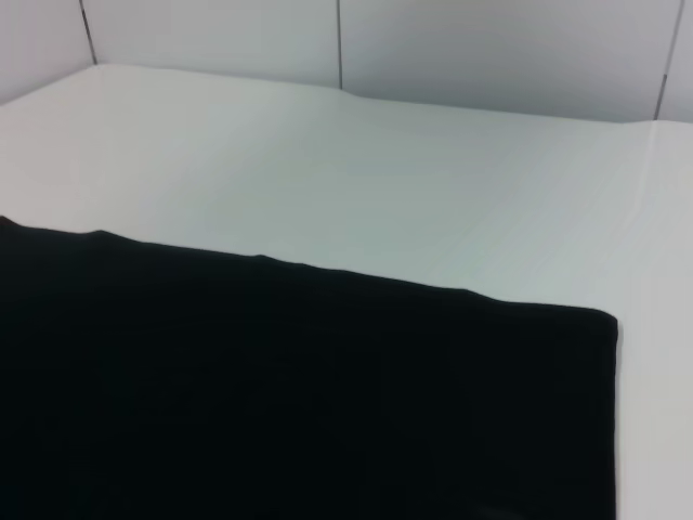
whether the spot at x=178, y=47 is farther from the viewer than the black shirt at x=304, y=391
Yes.

whether the spot at x=612, y=232 is farther from the viewer than the spot at x=153, y=167
No.

whether the spot at x=651, y=365 is farther from the viewer than the spot at x=296, y=488
Yes.

